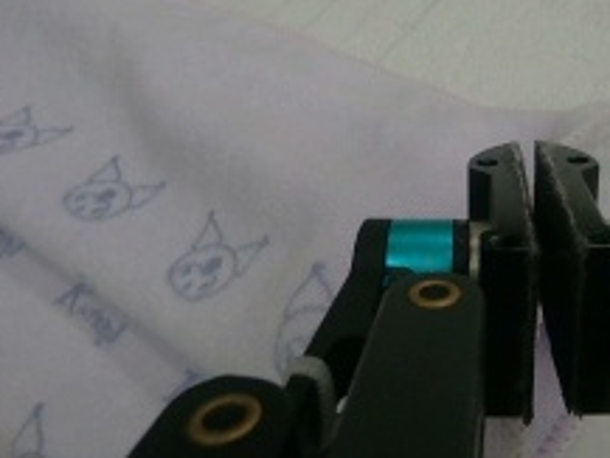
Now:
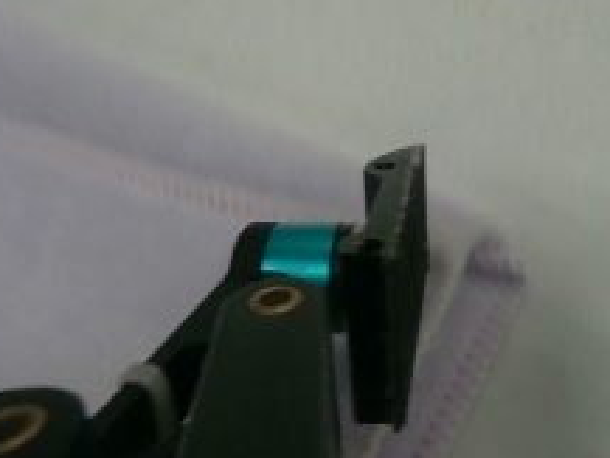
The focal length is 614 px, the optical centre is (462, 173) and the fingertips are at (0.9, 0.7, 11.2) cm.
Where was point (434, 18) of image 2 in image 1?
[575, 94]
